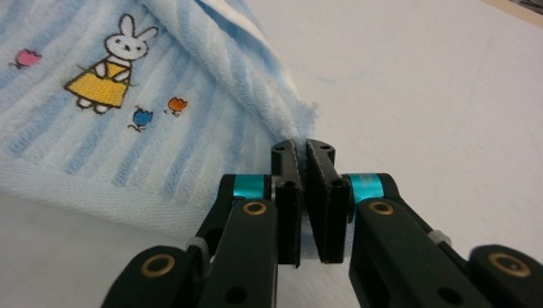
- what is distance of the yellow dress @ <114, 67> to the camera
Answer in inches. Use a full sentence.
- Relative to the camera, the yellow dress @ <114, 67> sits at a depth of 6.3 inches.
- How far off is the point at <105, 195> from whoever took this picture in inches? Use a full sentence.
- The camera's distance to the point at <105, 195> comes out to 4.6 inches.
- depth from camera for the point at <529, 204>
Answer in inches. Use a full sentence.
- From the lens, the point at <529, 204> is about 6.3 inches away.
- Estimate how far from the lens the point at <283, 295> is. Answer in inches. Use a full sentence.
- The range from the camera to the point at <283, 295> is 4.8 inches.
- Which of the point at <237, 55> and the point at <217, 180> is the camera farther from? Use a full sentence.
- Of the point at <237, 55> and the point at <217, 180>, the one with the larger depth is the point at <237, 55>.
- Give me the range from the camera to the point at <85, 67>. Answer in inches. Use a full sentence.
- The distance from the camera to the point at <85, 67> is 6.2 inches.
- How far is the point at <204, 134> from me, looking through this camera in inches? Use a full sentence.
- Along the camera's viewing axis, the point at <204, 134> is 5.8 inches out.
